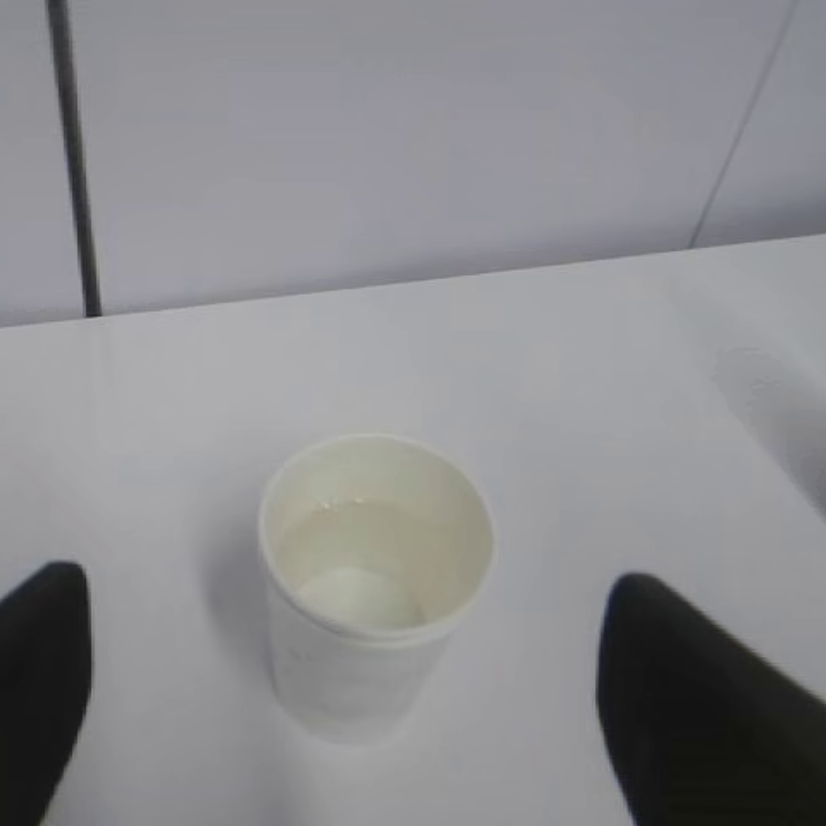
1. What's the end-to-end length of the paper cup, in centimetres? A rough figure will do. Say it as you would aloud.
ten centimetres
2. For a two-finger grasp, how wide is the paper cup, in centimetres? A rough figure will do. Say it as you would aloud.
seven centimetres
